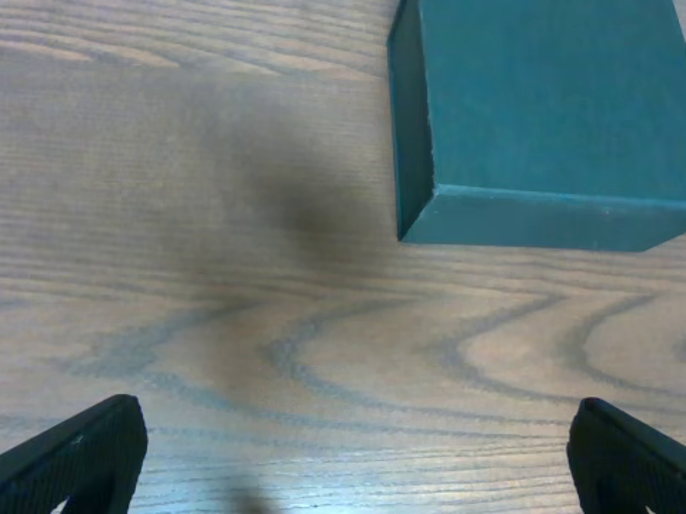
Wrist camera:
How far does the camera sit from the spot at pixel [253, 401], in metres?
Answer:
Close to 0.284 meters.
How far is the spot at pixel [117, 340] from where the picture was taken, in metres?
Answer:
It's 0.283 meters away.
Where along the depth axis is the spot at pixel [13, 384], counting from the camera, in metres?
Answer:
0.267 meters from the camera.
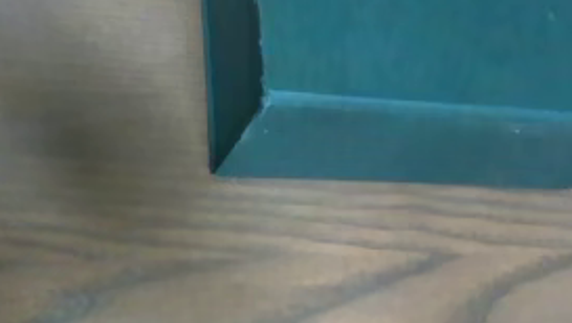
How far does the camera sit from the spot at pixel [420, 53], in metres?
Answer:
Close to 0.297 meters.
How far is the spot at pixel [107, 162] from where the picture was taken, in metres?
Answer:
It's 0.316 meters away.
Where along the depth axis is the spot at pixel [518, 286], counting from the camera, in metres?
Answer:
0.374 meters from the camera.
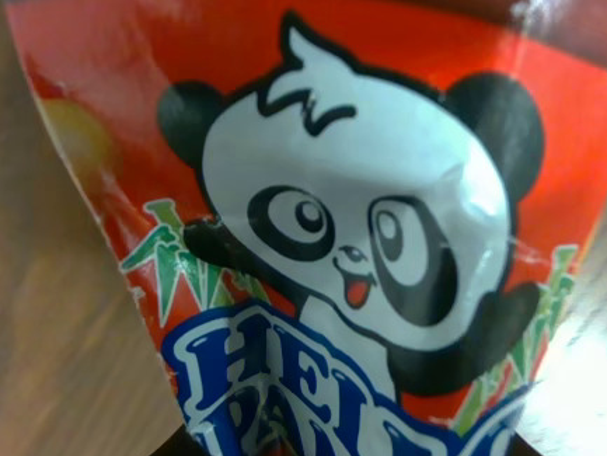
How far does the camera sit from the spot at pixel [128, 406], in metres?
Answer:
Close to 0.121 meters.
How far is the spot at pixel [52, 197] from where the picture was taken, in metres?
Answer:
It's 0.107 meters away.
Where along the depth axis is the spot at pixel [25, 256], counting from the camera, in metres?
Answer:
0.112 meters from the camera.
